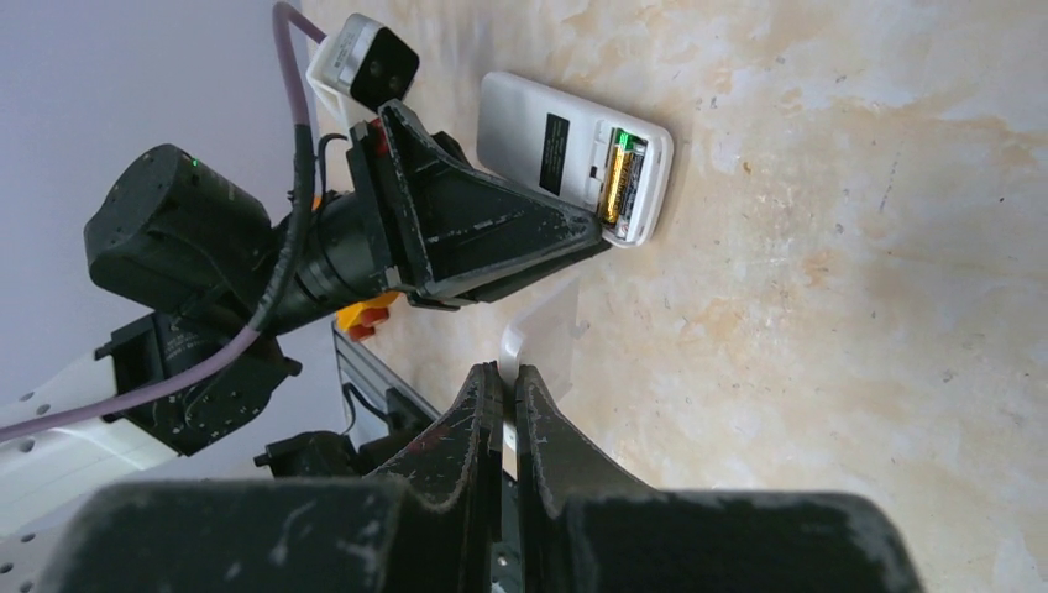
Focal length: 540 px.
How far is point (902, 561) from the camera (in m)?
0.031
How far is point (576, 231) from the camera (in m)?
0.236
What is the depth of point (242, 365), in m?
0.285
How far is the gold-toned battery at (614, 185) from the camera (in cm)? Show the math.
True size ~ 3.4 cm
Edges: (606, 222), (624, 148)
Size in pixels = sqrt((624 - 606)**2 + (222 - 148)**2) = 76 px
Depth = focal length * true size / size in pixels = 540 * 3.4 / 76 = 24.2 cm
